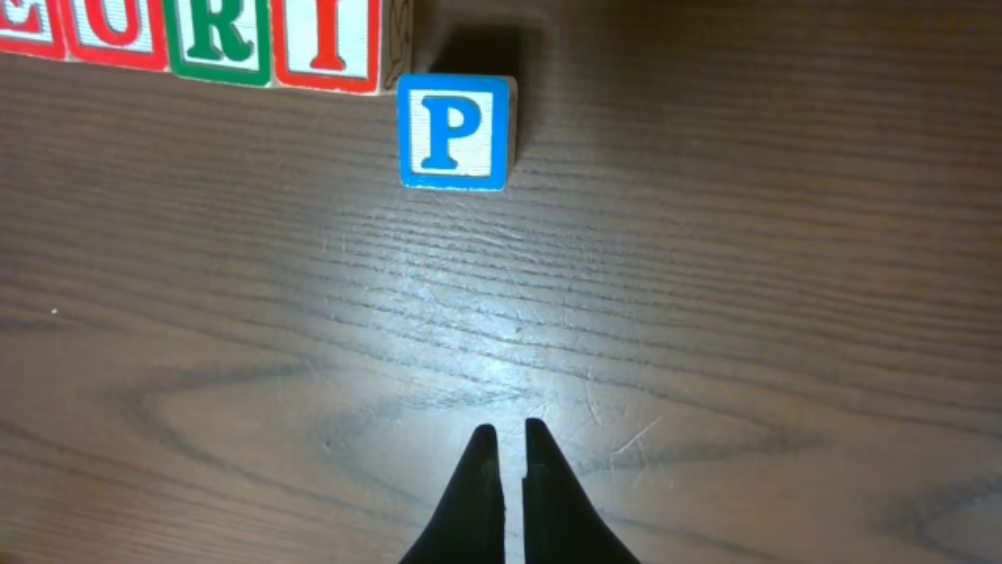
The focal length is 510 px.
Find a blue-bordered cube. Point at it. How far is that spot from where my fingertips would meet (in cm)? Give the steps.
Where the fingertips would meet: at (494, 466), depth ~ 9.5 cm
Blue-bordered cube: at (454, 107), depth ~ 13.4 cm
Forward = object depth - fingertip depth = 13.4 - 9.5 = 3.9 cm
Right of the fingertips ~ -1.1 cm
Down from the fingertips ~ -8.0 cm
Distance = sqrt(forward**2 + right**2 + down**2) = sqrt(3.9**2 + (-1.1)**2 + (-8.0)**2) = 9.0 cm
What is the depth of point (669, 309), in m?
0.18
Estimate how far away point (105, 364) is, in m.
0.22
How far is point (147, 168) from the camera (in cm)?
18.5
